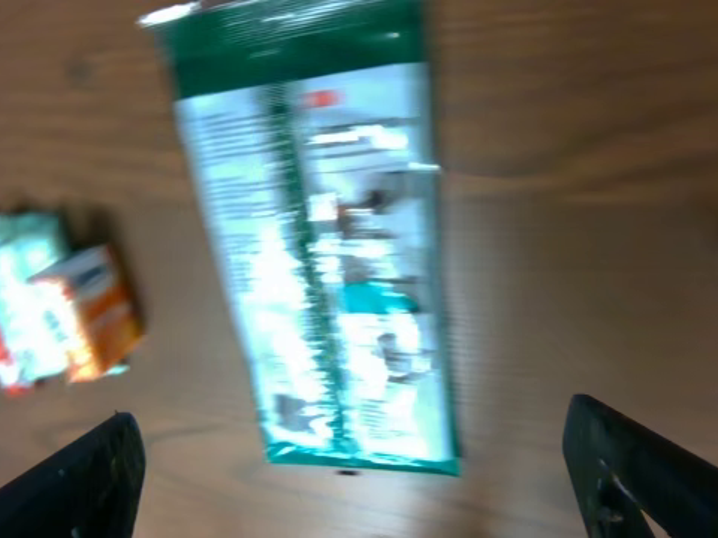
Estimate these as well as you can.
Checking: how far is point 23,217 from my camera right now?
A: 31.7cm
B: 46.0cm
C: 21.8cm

A: 31.7cm

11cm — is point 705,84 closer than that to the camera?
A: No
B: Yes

A: No

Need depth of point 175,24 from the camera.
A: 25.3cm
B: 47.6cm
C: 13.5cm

A: 25.3cm

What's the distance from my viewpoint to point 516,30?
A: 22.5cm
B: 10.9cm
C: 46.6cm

A: 22.5cm

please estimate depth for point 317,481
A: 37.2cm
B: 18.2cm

A: 37.2cm

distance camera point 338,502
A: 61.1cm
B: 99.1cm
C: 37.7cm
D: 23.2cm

C: 37.7cm

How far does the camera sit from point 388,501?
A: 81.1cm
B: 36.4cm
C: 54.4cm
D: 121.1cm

B: 36.4cm

